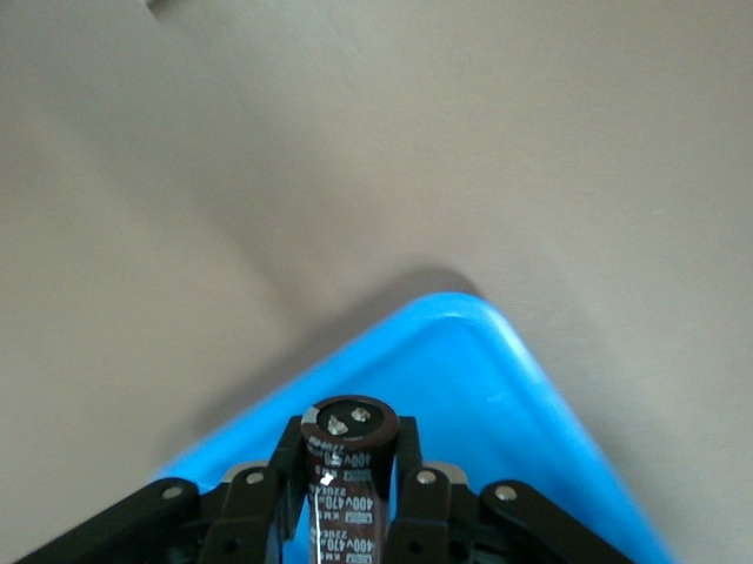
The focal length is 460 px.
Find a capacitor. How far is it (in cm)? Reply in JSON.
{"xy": [348, 431], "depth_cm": 13.3}
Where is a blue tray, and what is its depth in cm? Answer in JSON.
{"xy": [445, 361], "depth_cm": 28.7}
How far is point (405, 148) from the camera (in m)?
0.26
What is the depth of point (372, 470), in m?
0.13
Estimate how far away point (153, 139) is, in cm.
26.9
